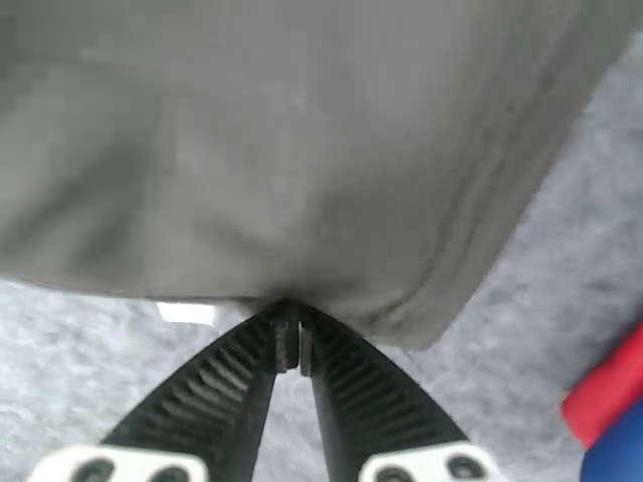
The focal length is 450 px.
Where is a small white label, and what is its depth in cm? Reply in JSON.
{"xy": [186, 313], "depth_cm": 15.3}
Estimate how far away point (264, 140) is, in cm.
11.9
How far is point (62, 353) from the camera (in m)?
0.17
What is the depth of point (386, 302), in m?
0.14
